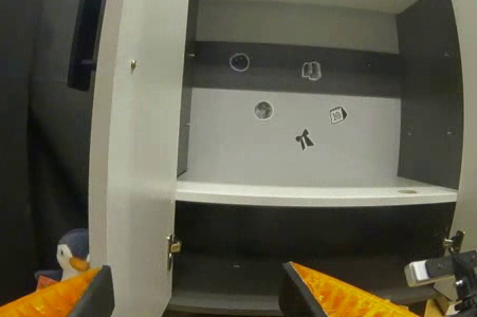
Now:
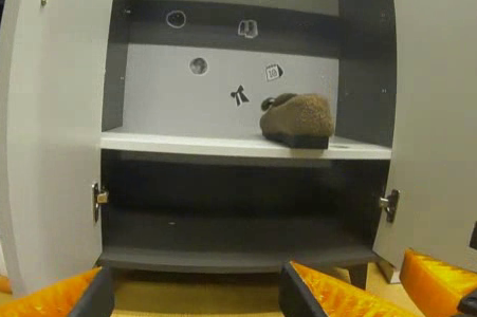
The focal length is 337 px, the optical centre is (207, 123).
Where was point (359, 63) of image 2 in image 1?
[421, 103]
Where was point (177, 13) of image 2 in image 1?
[240, 55]
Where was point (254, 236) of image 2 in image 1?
hidden
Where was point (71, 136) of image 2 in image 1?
[152, 187]
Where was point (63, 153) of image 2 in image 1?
[147, 204]
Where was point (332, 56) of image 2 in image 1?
[394, 96]
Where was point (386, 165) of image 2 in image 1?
[452, 207]
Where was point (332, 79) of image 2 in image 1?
[395, 120]
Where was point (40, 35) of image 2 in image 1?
[130, 96]
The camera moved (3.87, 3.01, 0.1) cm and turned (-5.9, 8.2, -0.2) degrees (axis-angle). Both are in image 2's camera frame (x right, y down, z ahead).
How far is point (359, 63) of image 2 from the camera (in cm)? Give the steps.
Match in image 1: (421, 103)
Lens distortion: too large to triangulate
Estimated depth ~ 63.0 cm
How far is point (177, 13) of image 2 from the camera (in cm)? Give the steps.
Match in image 1: (240, 55)
Lens distortion: too large to triangulate
Estimated depth ~ 71.0 cm
